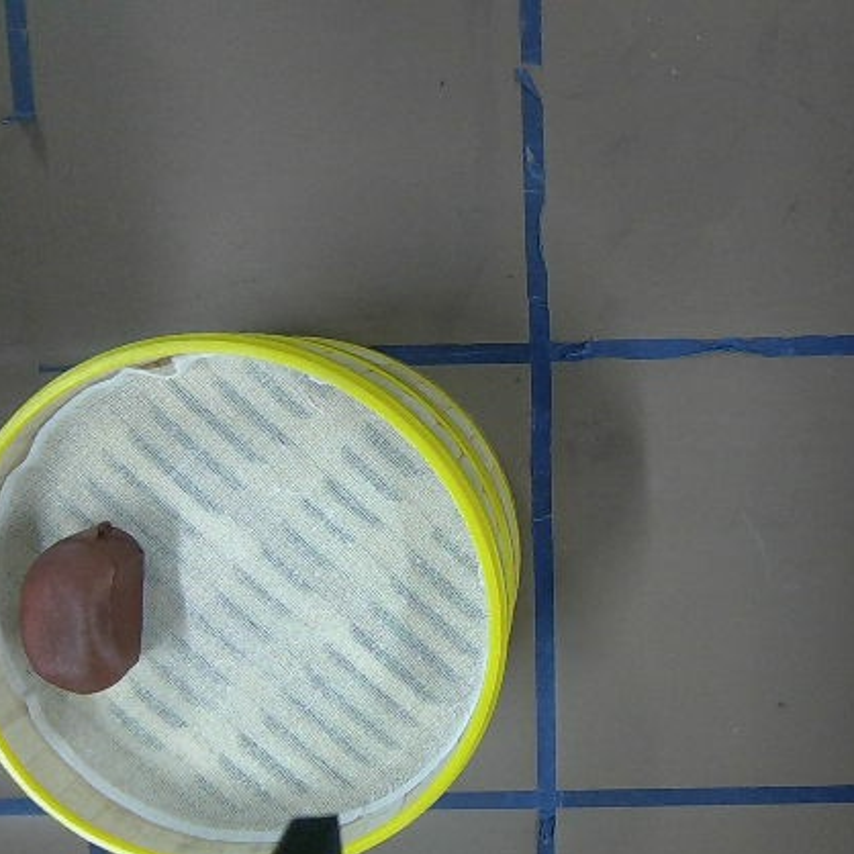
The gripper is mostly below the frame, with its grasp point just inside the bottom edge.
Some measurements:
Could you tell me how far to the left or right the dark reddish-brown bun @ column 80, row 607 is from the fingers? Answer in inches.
7.8 in to the left

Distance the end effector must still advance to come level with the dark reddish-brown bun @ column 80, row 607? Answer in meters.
0.211 m

